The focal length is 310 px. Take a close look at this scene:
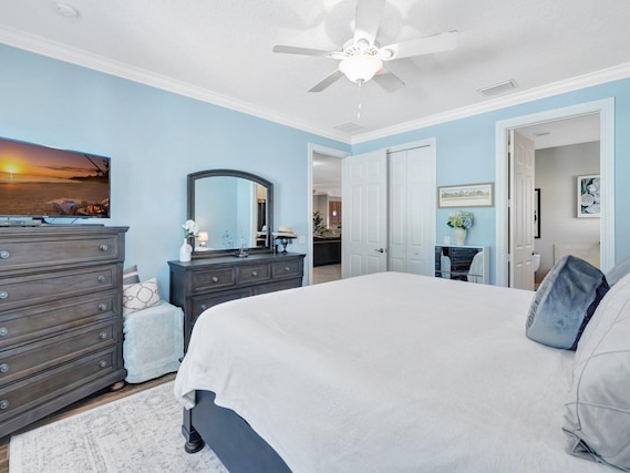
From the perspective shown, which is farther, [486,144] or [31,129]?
[486,144]

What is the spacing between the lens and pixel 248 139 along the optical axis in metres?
3.62

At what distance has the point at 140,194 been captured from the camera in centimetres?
279

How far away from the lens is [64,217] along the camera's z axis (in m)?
2.21

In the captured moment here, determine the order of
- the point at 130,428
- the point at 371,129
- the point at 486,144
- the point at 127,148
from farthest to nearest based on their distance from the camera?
the point at 371,129, the point at 486,144, the point at 127,148, the point at 130,428

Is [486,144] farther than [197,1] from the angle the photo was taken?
Yes

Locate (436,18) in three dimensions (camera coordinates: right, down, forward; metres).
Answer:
(0.80, -1.43, 2.03)

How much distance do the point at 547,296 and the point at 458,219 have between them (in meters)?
2.63

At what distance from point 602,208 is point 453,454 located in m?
3.28

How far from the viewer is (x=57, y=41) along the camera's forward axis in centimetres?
229

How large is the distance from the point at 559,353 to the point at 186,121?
3.34m

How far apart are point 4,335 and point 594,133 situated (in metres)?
6.58

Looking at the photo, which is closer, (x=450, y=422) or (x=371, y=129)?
(x=450, y=422)

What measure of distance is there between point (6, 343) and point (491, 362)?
244 centimetres

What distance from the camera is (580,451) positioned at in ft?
2.00

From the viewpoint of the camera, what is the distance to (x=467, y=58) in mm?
2536

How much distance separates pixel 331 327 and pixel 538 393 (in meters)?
0.75

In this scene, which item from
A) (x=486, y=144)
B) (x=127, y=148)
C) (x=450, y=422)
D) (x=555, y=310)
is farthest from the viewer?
(x=486, y=144)

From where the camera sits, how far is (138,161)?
2.78 m

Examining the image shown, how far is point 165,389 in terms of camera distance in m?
2.33

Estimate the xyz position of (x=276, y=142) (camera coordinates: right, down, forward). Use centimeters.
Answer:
(-49, -118, 389)

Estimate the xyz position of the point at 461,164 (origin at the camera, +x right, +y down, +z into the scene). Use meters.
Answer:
(1.77, -0.87, 3.75)

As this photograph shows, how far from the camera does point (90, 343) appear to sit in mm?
2133
